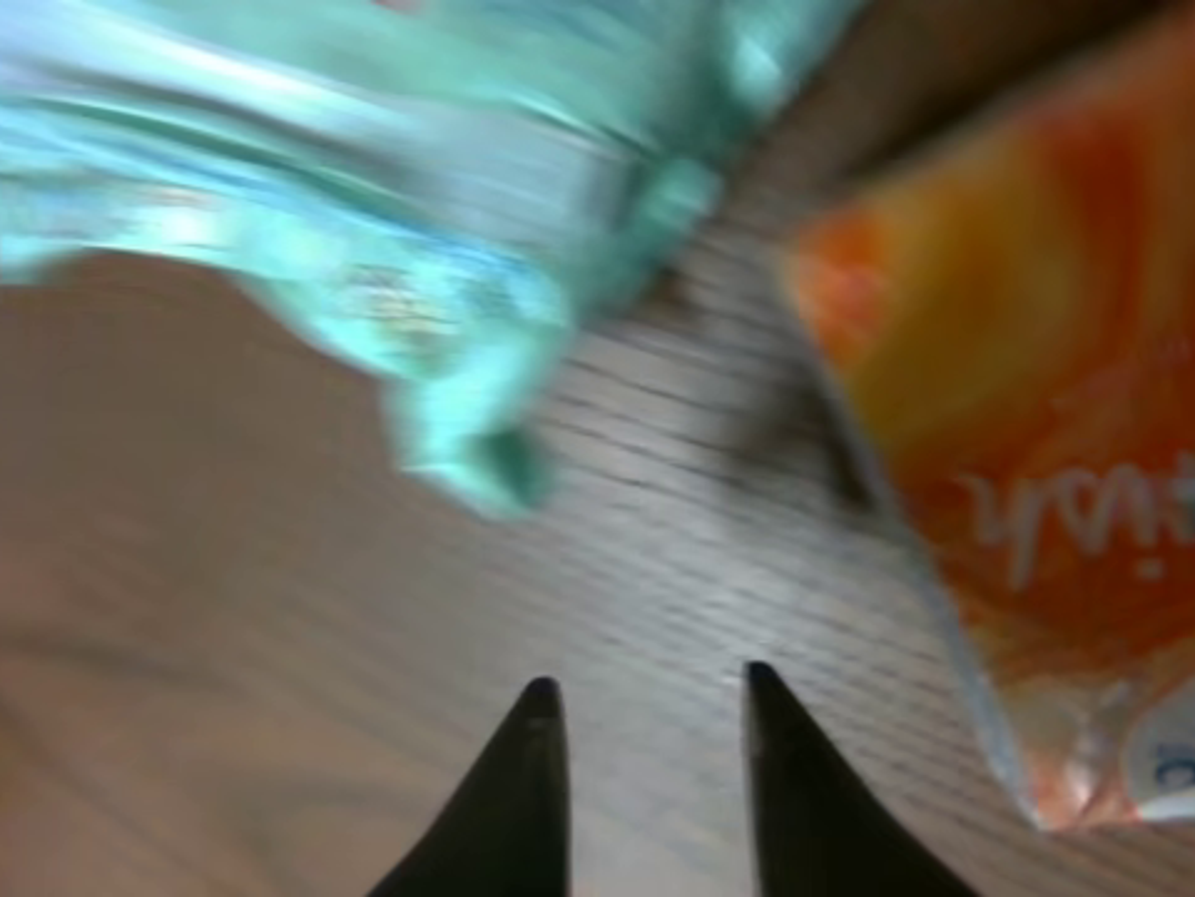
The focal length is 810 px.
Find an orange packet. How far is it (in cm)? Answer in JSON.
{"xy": [1119, 302], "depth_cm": 6.2}
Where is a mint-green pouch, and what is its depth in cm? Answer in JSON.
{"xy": [436, 163], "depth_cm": 7.7}
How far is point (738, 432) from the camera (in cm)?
11.0
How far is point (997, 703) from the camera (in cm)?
7.9
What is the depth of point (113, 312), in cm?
14.3
